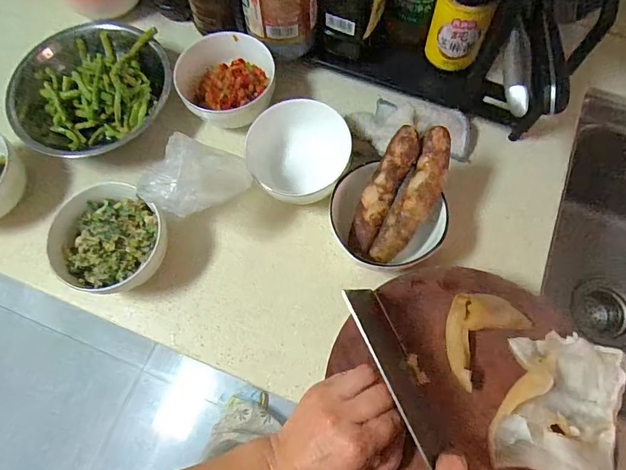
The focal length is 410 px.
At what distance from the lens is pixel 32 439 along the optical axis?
4.847 feet

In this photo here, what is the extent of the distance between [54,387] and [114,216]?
3.310 feet

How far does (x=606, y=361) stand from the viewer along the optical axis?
0.350m

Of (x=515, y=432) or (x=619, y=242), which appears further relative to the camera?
(x=619, y=242)

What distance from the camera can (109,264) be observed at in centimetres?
40.2

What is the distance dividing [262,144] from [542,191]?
0.322 meters

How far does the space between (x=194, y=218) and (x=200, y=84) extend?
0.166 meters

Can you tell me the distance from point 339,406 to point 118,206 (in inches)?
11.67

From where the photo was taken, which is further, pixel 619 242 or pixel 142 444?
pixel 142 444

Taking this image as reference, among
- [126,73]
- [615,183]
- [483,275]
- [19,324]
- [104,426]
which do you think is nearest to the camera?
[483,275]

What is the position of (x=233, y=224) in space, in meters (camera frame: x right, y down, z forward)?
(-0.090, -0.011, 0.462)

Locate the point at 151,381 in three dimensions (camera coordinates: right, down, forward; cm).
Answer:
(-51.5, 46.7, 129.8)

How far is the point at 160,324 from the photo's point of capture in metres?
0.426

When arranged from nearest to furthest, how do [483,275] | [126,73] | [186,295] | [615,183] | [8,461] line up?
[483,275]
[186,295]
[126,73]
[615,183]
[8,461]

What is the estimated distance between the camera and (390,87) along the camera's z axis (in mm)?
538

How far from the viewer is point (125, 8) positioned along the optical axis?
53.9cm

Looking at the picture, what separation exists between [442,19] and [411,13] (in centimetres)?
4.5

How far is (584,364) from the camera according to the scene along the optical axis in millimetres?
354

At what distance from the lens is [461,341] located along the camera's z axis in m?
0.362

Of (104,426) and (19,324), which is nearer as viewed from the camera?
(19,324)

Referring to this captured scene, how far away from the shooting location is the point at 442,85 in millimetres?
518

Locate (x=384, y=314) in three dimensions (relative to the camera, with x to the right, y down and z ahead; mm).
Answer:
(67, 74, 382)

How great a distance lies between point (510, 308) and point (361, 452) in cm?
18.7
